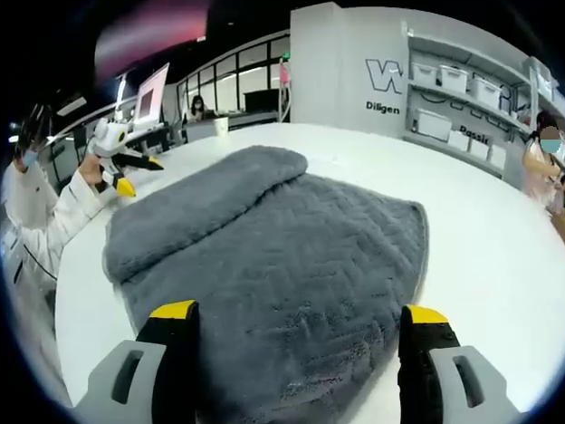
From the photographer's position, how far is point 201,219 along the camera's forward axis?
0.669 ft

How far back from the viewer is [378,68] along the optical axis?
1.731 metres

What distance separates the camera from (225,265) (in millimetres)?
162

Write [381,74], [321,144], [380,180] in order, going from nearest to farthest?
[380,180], [321,144], [381,74]

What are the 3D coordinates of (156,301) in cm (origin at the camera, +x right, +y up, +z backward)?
(-11.0, -7.4, -12.5)

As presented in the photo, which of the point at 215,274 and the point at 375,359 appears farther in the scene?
the point at 215,274

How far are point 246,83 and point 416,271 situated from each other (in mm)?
4815

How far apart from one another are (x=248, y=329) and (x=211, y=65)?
612.4 centimetres

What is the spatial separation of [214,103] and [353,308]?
232.40 inches

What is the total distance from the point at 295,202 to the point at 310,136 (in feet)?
1.772

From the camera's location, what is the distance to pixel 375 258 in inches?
6.18

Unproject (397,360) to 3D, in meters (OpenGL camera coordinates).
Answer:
(0.075, -0.099, -0.082)

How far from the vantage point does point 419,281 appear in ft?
0.424

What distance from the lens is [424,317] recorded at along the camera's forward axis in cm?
6.9

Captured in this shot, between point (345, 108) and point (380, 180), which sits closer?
point (380, 180)

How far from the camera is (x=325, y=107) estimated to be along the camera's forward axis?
2.428 meters

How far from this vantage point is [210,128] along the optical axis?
2.321 meters

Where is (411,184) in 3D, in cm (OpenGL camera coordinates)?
(25.4, 5.8, -31.6)

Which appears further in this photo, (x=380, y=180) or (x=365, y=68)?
(x=365, y=68)

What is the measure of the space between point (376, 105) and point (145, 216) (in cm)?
270.4

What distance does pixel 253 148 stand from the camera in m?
0.366

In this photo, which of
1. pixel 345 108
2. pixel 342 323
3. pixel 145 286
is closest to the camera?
pixel 342 323

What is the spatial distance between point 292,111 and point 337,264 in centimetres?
302.6
